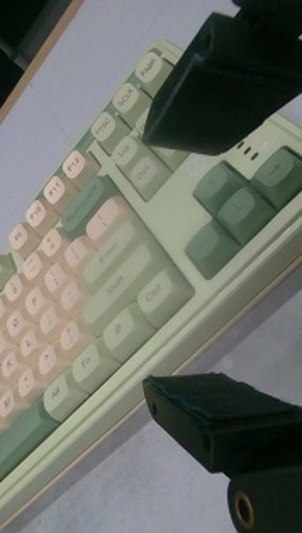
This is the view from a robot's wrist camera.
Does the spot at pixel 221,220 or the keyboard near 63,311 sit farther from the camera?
The keyboard near 63,311.
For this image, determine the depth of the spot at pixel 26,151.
36.2 cm.
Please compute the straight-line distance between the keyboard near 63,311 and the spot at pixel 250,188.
11.1 cm.
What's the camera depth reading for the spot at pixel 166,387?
8.7 cm.
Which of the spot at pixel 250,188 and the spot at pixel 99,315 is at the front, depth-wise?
The spot at pixel 250,188.
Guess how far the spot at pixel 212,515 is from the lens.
13.6 cm.
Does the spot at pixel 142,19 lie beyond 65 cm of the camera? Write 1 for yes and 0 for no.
0
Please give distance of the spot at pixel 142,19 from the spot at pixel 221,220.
24.0 cm.
